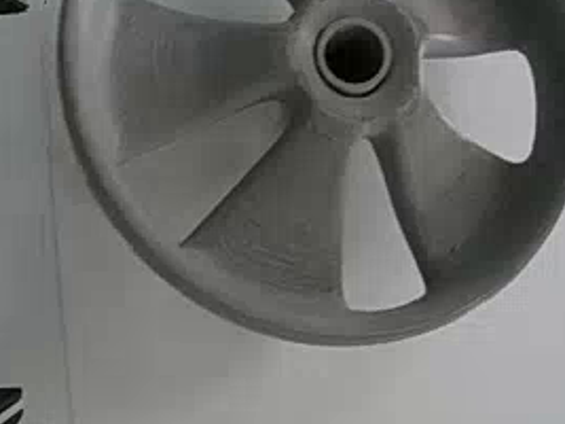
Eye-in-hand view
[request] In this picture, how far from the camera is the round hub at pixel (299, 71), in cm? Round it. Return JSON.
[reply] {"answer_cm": 23}
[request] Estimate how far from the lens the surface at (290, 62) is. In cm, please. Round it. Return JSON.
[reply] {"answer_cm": 23}
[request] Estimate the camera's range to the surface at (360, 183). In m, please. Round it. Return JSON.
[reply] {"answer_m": 0.35}
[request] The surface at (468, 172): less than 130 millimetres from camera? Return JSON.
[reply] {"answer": false}
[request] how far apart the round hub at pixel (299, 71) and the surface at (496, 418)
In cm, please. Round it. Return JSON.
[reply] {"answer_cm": 29}
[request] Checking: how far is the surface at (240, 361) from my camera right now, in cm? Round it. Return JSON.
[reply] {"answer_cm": 33}
